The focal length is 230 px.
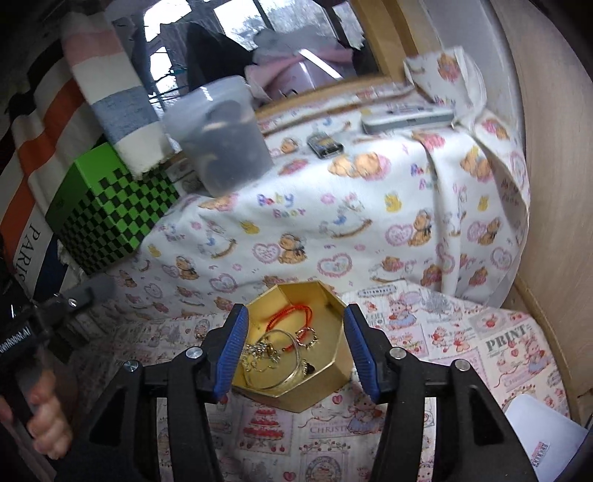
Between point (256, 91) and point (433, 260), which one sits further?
point (256, 91)

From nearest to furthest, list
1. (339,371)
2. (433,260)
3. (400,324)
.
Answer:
(339,371) → (400,324) → (433,260)

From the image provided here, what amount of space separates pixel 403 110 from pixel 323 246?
6.70 inches

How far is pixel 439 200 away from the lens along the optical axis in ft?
0.552

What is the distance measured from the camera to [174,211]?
25.3 cm

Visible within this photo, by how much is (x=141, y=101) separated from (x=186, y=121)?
0.418ft

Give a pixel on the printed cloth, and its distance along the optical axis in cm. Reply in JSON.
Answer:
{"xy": [426, 230], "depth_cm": 19.8}

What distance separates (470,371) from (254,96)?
388 millimetres

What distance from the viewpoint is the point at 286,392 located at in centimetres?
13.7

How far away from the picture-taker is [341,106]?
0.233 meters

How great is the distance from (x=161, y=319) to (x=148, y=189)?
22.0 cm

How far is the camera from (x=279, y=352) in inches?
8.42

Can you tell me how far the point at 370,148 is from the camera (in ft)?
0.539

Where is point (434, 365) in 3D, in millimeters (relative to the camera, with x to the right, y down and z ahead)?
(53, 45, 68)

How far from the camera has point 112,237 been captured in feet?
0.666

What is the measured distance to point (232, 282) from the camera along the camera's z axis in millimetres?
258

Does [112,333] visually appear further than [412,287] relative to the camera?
Yes

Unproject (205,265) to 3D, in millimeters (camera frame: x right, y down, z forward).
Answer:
(-104, 18, 247)
